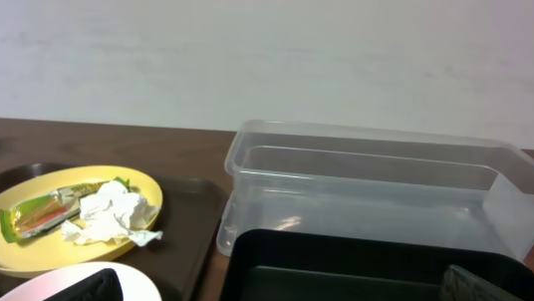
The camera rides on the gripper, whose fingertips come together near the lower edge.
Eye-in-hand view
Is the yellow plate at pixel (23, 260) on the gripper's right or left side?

Left.

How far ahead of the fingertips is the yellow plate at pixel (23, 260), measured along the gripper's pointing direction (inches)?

Approx. 6.7 inches.

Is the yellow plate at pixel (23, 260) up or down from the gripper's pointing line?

Down.

